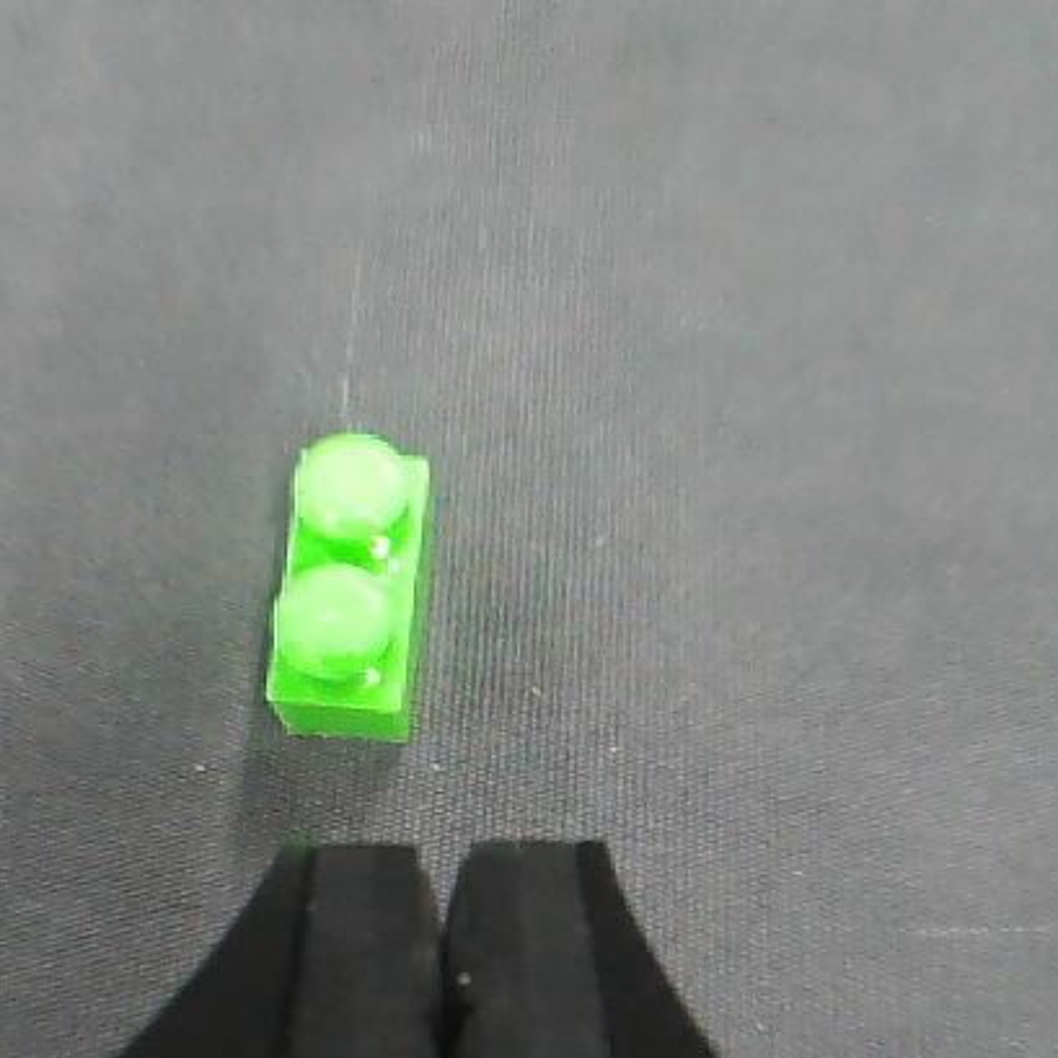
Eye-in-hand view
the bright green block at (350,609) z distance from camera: 27.7 cm.
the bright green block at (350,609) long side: 7.2 cm.
